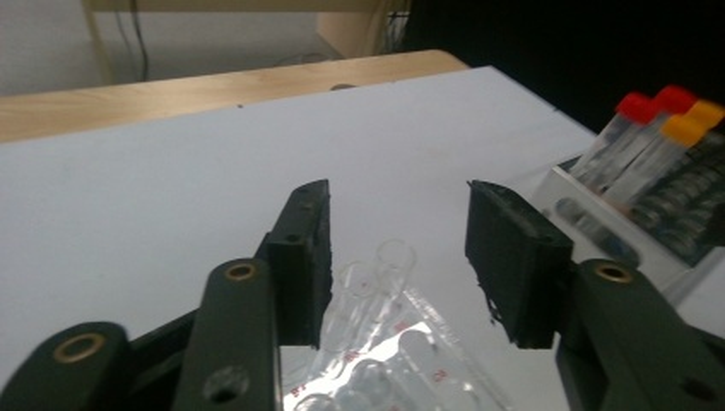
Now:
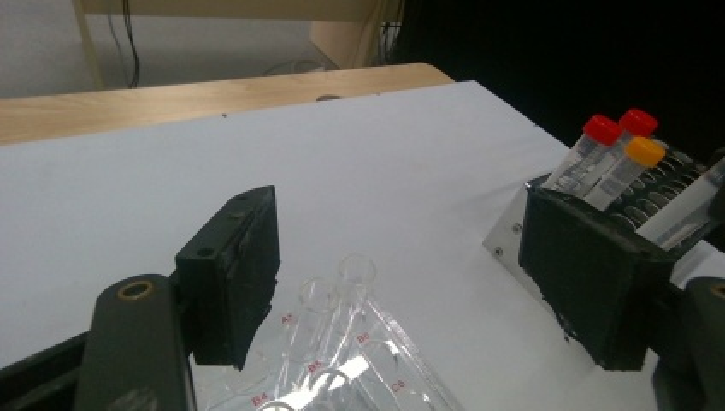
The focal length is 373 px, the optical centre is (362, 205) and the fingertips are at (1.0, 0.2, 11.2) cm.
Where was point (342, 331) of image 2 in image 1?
[375, 319]
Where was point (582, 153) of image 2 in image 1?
[613, 134]
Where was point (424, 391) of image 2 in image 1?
[467, 380]
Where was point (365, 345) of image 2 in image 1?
[401, 333]
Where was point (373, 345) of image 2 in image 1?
[410, 333]
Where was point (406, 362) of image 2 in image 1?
[446, 351]
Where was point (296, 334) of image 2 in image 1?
[334, 321]
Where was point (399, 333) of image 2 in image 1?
[437, 321]
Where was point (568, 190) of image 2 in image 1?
[597, 174]
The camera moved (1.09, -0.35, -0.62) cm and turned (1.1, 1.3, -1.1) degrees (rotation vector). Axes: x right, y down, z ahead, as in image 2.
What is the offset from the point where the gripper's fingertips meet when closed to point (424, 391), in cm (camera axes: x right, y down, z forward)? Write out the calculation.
Same point in image 1: (467, 380)
Lens distortion: small
With the camera's turn undone = (467, 380) rotated by (-1.1, -1.3, 1.1) degrees = (455, 390)
Disparity in x = 455 - 424 = 31 px
Pixels from centre = 455 - 362 = 93 px
Depth = (focal length * move right - pixels from centre * move ahead) / disparity = (373 * 1.09 - 93 * (-0.62)) / 31 = (406.57 - (-57.66)) / 31 = 464.23 / 31 = 15.0 cm
Right of the camera = (x - centre x) * depth / focal length = (424 - 362) * 15.0 / 373 = 2.5 cm
Down from the camera = (y - centre y) * depth / focal length = (391 - 205) * 15.0 / 373 = 7.5 cm
Offset = (right, down, depth) - fingertips = (2.5, 7.5, 15.0) - (1.0, 0.2, 11.2) = (1.5, 7.3, 3.8) cm
Between the fingers? no
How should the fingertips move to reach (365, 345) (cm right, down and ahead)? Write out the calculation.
Same point in image 1: (401, 333)
Lens distortion: small
With the camera's turn undone = (401, 333) rotated by (-1.1, -1.3, 1.1) degrees = (390, 341)
Disparity in x = 390 - 365 = 25 px
Pixels from centre = 390 - 362 = 28 px
Depth = (focal length * move right - pixels from centre * move ahead) / disparity = (373 * 1.09 - 28 * (-0.62)) / 25 = (406.57 - (-17.36)) / 25 = 423.93 / 25 = 17.0 cm
Right of the camera = (x - centre x) * depth / focal length = (365 - 362) * 17.0 / 373 = 0.1 cm
Down from the camera = (y - centre y) * depth / focal length = (345 - 205) * 17.0 / 373 = 6.4 cm
Offset = (right, down, depth) - fingertips = (0.1, 6.4, 17.0) - (1.0, 0.2, 11.2) = (-0.9, 6.2, 5.8) cm
Between the fingers? no
